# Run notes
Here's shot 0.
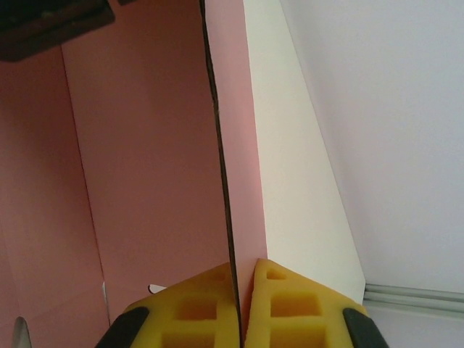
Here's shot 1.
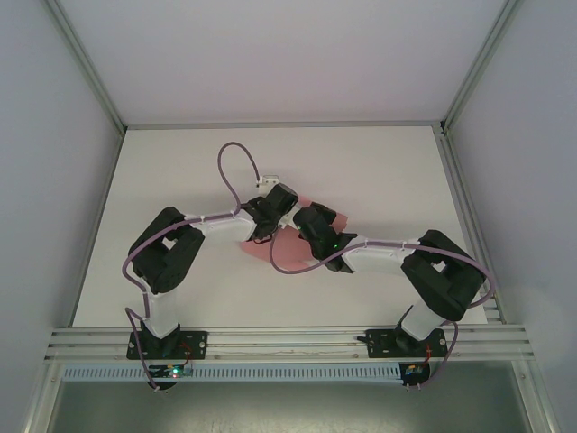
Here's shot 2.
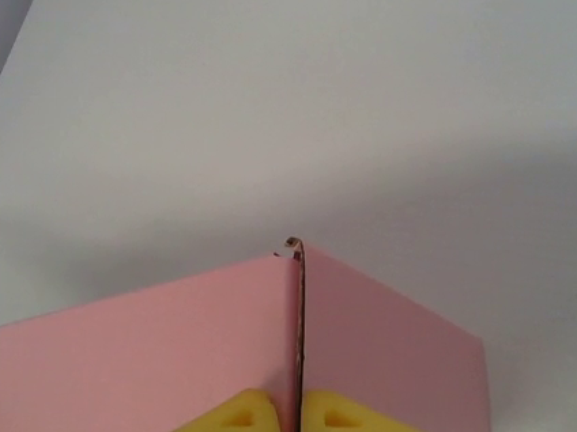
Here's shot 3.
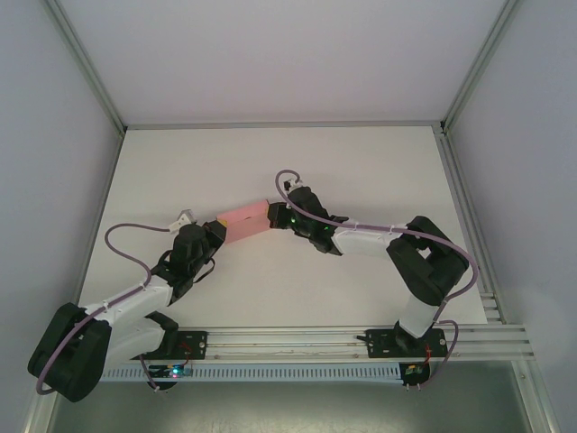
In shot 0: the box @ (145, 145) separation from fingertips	0.087 meters
